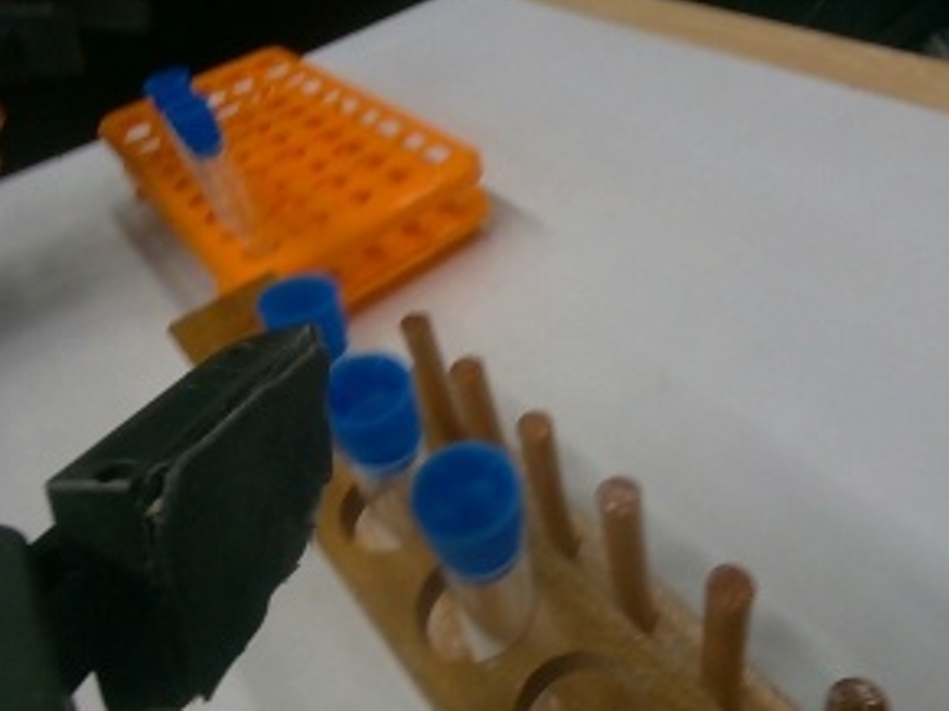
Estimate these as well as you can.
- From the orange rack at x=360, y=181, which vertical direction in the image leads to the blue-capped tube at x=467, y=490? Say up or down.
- Down
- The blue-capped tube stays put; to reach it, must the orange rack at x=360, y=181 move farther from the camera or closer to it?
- Closer
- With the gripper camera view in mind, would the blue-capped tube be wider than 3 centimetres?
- No
